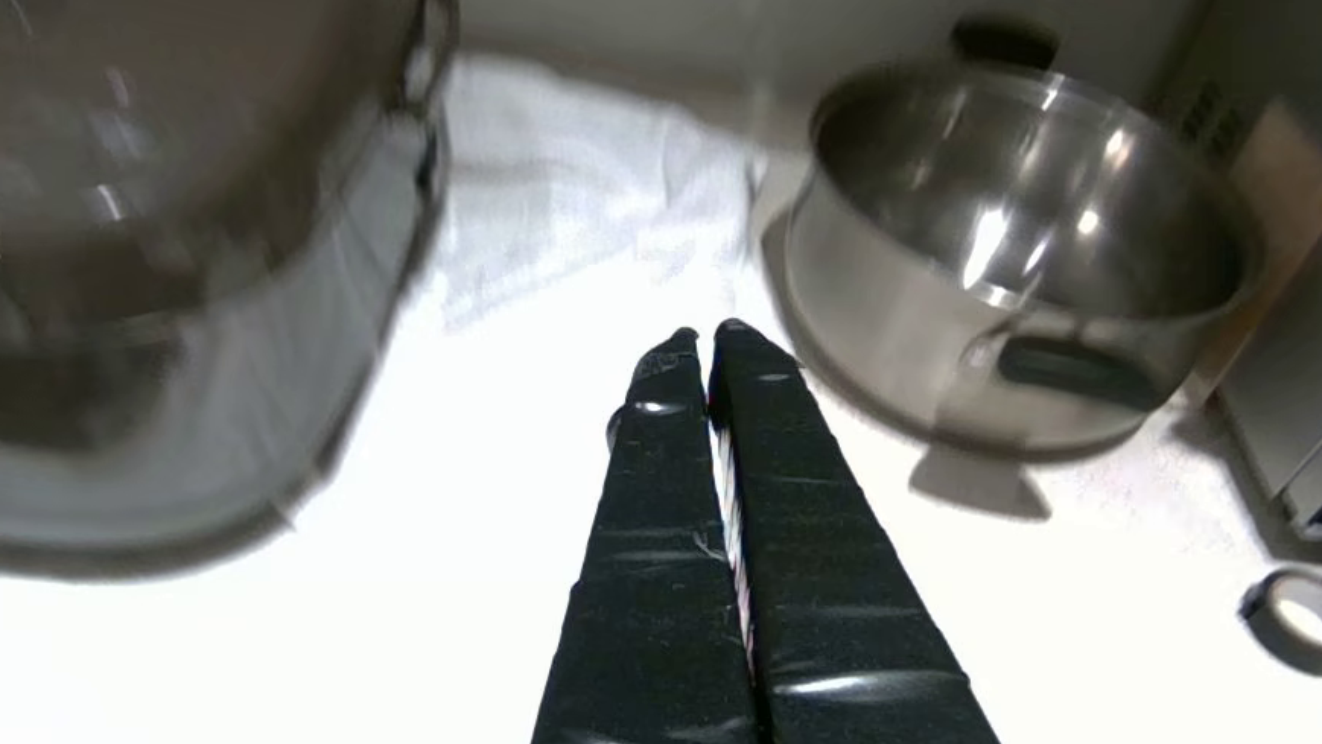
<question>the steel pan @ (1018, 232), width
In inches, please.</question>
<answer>7.9</answer>
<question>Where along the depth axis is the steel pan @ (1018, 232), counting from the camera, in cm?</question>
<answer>60.8</answer>
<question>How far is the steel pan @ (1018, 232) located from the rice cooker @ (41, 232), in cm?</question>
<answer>52.8</answer>
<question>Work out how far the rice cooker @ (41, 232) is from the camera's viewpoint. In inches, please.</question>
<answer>11.0</answer>
